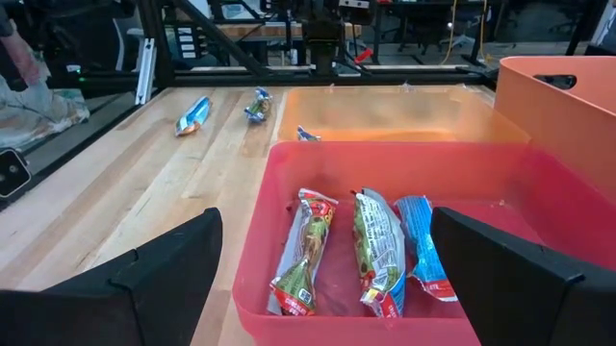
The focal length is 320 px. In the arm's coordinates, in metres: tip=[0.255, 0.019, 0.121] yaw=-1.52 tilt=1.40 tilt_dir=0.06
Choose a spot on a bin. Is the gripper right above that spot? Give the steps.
Bin: at (499, 182)
Going straight down, the gripper lands: below the image
Offset right in the image ≈ 0.174 m
Offset up in the image ≈ 0.180 m
Image right, in the arm's axes = (cos(yaw), sin(yaw)) = (cos(-1.52), sin(-1.52)) = (0.051, -0.999)
Image up, in the arm's axes = (-sin(yaw), cos(yaw)) = (0.999, 0.051)
Move = offset right × image right + offset up × image up = 0.174 × (0.051, -0.999) + 0.180 × (0.999, 0.051) = (0.189, -0.165) m
New position = tip + move = (0.255, 0.019) + (0.189, -0.165) = (0.444, -0.146) m
Length of the move = √(0.189² + (-0.165)²) = 0.251 m
Lined up (within 0.02 m)? 0.251 ≥ 0.02, so no
